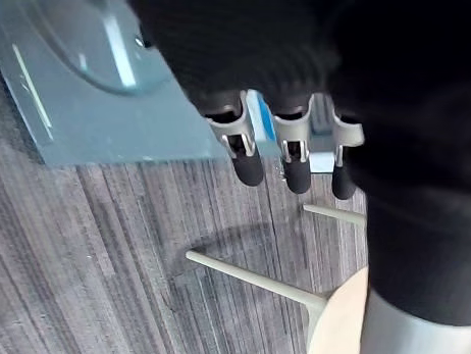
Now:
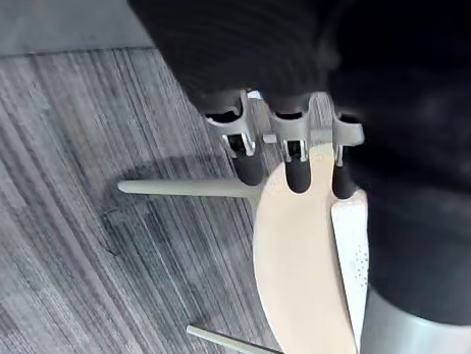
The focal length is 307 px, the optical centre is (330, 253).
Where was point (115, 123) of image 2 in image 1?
[192, 204]
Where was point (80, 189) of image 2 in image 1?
[157, 258]
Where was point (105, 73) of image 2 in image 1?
[190, 164]
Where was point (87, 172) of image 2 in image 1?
[164, 245]
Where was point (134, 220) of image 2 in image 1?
[193, 282]
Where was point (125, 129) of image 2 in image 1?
[199, 208]
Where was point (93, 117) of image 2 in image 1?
[176, 200]
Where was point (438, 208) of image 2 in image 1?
on the gripper
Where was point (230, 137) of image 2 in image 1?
on the gripper
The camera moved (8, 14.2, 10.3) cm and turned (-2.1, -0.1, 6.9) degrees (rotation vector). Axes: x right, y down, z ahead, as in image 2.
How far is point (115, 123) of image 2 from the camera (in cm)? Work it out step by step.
Match in image 1: (192, 204)
Lens distortion: small
Corrected for the turn = (192, 204) rotated by (2.1, 0.1, -6.9) degrees = (186, 209)
Disparity in y = 209 - 123 = 86 px
Pixels from centre = 209 - 253 = -44 px
Depth = (focal length · move down - pixels from centre · move ahead) / disparity = (307 · 14.2 - (-44) · 10.3) / 86 = (4359.4 - (-453.2)) / 86 = 4812.6 / 86 = 56.0 cm
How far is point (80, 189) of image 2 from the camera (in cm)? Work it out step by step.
Match in image 1: (157, 258)
Lens distortion: small
Corrected for the turn = (157, 258) rotated by (2.1, 0.1, -6.9) degrees = (159, 267)
Disparity in x = 159 - 80 = 79 px
Pixels from centre = 159 - 330 = -171 px
Depth = (focal length · move right - pixels from centre · move ahead) / disparity = (307 · 8 - (-171) · 10.3) / 79 = (2456 - (-1761.3)) / 79 = 4217.3 / 79 = 53.4 cm
